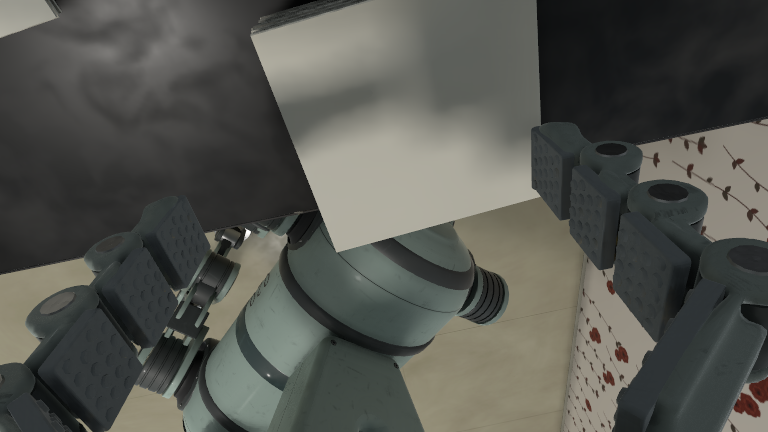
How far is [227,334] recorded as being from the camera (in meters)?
0.66

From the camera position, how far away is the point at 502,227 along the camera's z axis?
3.897ft

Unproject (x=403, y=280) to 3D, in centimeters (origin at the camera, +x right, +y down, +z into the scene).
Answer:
(2.4, 7.8, 52.2)

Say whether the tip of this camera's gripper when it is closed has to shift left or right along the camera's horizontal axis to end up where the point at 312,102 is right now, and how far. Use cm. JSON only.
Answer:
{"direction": "left", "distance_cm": 2.1}

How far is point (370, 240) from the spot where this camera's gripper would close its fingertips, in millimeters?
74

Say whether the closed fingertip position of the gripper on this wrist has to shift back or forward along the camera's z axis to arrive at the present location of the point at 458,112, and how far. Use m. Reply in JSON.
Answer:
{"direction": "forward", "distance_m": 0.039}

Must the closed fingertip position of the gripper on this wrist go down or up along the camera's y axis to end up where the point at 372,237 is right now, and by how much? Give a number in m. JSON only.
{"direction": "down", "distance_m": 0.020}

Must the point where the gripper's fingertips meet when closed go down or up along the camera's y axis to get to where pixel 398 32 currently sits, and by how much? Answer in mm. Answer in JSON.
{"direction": "up", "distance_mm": 62}

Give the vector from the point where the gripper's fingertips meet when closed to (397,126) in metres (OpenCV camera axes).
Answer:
(0.014, -0.030, 0.039)

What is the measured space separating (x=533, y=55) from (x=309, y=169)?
10.6 centimetres

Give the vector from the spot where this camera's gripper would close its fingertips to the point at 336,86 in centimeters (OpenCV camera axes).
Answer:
(-1.1, -4.3, 2.6)

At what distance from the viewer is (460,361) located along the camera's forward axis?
4.886ft

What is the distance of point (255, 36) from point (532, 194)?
14.5 centimetres

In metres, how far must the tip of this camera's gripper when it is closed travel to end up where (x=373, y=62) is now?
0.06

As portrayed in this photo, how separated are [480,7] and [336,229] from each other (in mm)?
116

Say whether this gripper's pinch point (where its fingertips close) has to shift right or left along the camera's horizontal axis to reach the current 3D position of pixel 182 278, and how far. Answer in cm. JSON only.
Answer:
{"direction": "left", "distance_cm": 5.6}

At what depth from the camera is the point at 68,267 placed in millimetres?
1089

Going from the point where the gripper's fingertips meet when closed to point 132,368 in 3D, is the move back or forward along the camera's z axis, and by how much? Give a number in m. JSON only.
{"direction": "back", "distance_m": 0.042}

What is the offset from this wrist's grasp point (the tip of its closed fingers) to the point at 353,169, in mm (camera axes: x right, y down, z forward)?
(-6, -12, 48)

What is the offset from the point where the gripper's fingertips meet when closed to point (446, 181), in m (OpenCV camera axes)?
(0.038, -0.007, 0.057)
